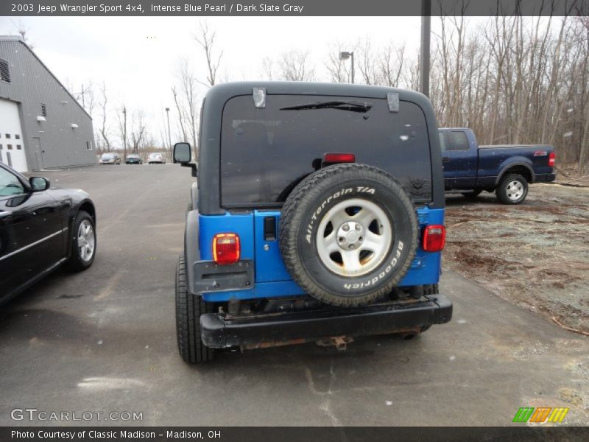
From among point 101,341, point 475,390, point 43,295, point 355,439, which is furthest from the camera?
point 43,295

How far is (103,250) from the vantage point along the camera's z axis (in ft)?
20.7

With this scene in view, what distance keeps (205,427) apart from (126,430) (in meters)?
0.49

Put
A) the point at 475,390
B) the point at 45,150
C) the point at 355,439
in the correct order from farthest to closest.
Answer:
1. the point at 45,150
2. the point at 475,390
3. the point at 355,439

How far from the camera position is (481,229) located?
7340 mm

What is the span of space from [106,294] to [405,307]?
11.5ft

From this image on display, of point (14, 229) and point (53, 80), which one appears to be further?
point (53, 80)

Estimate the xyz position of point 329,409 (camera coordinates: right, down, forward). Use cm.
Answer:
(23, 123, 246)

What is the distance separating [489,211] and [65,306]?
349 inches

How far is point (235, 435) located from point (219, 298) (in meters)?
0.82

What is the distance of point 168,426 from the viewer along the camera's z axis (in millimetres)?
2322

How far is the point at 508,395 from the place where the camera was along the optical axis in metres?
2.59

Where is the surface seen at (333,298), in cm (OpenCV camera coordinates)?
(24, 48, 233)

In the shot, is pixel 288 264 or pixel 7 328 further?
pixel 7 328

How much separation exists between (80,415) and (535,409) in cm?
294

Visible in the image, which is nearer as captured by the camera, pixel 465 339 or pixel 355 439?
pixel 355 439

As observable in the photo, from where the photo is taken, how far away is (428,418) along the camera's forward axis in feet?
7.77

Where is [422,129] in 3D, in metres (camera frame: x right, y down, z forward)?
(0.95, -0.68, 2.80)

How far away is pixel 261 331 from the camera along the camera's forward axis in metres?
2.41

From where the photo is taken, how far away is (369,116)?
8.89ft

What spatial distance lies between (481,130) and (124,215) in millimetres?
25036

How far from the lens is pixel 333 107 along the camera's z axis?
2656 mm

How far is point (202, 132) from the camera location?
8.13 feet
